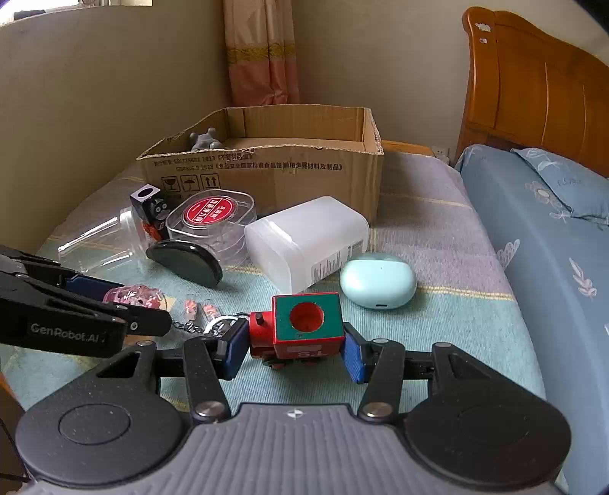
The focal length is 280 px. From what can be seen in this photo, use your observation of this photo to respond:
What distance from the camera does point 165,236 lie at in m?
0.271

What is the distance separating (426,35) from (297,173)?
1143 mm

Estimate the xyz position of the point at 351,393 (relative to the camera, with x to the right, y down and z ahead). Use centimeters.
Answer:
(3.5, 8.0, 15.8)

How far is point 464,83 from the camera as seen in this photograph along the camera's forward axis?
0.875 meters

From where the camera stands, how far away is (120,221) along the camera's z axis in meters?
0.227

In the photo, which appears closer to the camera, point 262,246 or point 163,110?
point 262,246

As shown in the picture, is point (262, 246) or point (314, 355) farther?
point (262, 246)

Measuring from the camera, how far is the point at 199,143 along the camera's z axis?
32.5 centimetres

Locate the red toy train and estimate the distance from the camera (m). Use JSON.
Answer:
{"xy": [301, 329], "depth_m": 0.133}

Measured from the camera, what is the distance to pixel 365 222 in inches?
8.81

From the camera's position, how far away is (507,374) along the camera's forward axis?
5.95 inches

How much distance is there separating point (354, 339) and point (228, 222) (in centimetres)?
15.2

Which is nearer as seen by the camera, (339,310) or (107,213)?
(339,310)

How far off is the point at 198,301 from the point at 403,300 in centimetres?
15.8

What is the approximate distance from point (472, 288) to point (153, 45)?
775 mm

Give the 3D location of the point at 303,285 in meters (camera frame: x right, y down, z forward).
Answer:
(0.007, 0.017, 0.208)

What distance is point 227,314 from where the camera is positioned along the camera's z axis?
0.676ft

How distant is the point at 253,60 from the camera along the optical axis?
74.0cm
